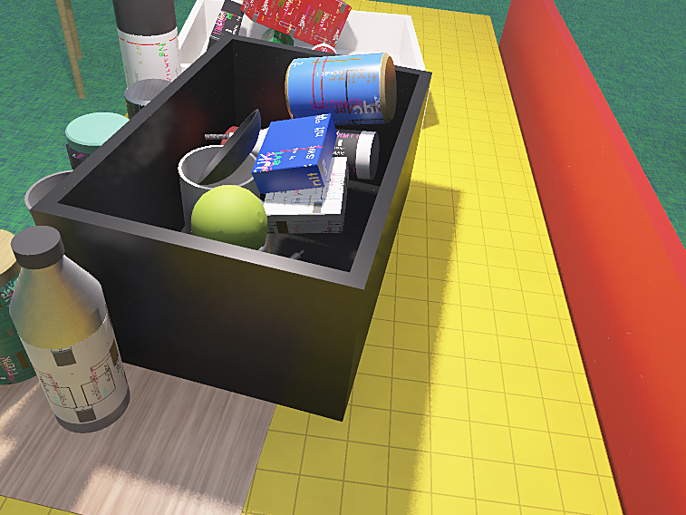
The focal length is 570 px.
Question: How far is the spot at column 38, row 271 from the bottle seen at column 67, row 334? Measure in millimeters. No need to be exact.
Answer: Roughly 50 mm.

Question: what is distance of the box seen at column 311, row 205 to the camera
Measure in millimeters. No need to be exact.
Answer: 549 mm, roughly.

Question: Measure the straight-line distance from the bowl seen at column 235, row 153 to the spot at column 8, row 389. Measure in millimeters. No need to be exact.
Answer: My estimate is 292 mm.

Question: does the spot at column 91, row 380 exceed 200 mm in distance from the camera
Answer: yes

